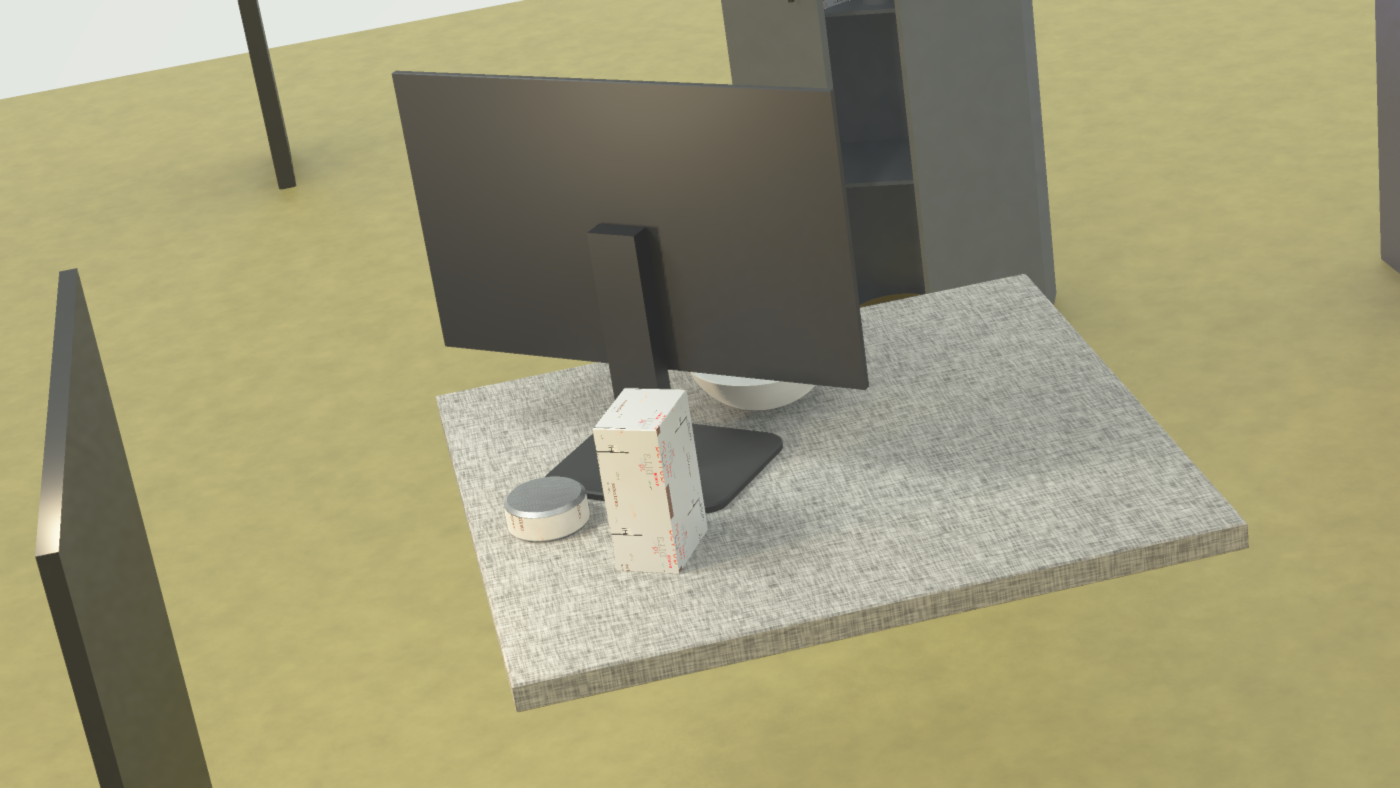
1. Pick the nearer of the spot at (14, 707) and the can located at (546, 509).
the can located at (546, 509)
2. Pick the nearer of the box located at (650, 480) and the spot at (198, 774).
the box located at (650, 480)
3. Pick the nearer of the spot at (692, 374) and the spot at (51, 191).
the spot at (692, 374)
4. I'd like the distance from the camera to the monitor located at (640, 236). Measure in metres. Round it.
about 2.5 metres
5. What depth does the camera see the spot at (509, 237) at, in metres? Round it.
about 2.6 metres
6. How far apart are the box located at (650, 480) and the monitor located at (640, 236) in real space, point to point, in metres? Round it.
about 0.3 metres
